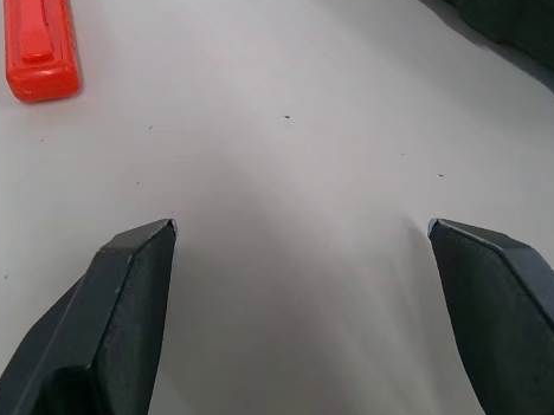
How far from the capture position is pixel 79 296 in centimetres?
6.7

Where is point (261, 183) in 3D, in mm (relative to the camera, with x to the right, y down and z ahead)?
(-4, -6, 118)

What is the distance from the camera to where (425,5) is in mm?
163

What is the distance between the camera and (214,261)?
0.346ft

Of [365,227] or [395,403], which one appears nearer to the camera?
[395,403]

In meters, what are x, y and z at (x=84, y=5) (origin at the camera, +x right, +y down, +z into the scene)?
(-0.064, -0.067, 0.154)

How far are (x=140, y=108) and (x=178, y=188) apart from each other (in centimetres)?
3.1

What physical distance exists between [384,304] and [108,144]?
0.264 feet

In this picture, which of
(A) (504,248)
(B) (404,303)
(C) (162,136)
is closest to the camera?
(A) (504,248)

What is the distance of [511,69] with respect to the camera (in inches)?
5.97

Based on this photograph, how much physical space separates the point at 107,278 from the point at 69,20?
0.11 m

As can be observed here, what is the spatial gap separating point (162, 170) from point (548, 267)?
87 millimetres

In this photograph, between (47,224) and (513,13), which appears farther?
(513,13)

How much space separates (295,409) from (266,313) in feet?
0.07

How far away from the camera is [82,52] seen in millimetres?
142

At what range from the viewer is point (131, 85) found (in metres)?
0.14

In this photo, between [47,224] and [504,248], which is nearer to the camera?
[504,248]

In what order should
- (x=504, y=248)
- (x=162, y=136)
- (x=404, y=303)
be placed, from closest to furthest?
(x=504, y=248), (x=404, y=303), (x=162, y=136)

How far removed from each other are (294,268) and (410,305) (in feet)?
0.09

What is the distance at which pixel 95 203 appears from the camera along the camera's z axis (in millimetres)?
113

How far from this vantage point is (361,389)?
93 millimetres

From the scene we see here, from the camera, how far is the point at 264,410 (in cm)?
8.9

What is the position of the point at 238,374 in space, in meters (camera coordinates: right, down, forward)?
(-0.008, 0.033, 0.092)
